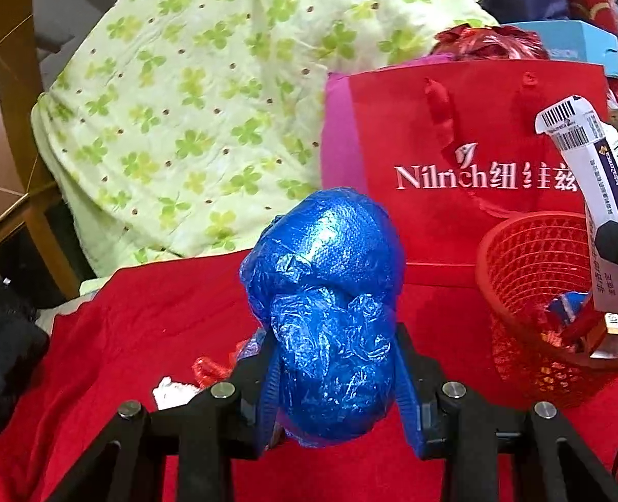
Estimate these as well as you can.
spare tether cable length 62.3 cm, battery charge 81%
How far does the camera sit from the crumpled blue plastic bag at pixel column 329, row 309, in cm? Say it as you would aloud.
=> ten centimetres
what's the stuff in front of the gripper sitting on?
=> A surface covered in red cloth.
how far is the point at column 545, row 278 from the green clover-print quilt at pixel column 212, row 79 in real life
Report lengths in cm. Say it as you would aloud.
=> one hundred five centimetres
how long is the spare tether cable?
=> The spare tether cable is 62.3 cm long.
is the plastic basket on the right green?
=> No, the basket on the right is red.
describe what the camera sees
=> A black two-jaw gripper is around a crumpled shiny blue plastic bundle, with a red cloth, a red Nilrich shopping bag, a red basket and a clover-print fabric behind it.
